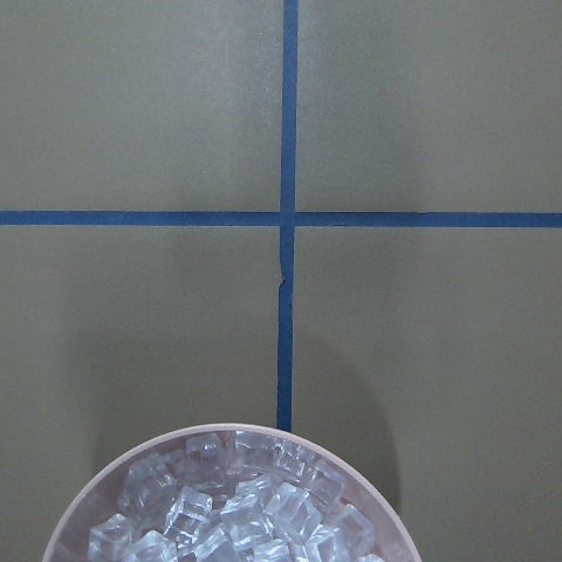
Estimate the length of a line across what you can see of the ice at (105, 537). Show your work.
True span ≈ 2.4 cm
Opposite edges: (89, 536), (129, 540)
Span in the image = √((129 - 89)² + (540 - 536)²) = 40 px
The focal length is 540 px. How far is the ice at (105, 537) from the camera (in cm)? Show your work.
Depth = focal length × true span / span in the image = 540 × 2.4 / 40 = 32.4 cm
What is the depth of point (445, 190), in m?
0.37
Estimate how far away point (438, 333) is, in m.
0.36
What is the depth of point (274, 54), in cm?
38.5
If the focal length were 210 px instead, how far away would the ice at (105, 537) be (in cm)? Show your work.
Depth = focal length × true span / span in the image = 210 × 2.4 / 40 = 12.6 cm
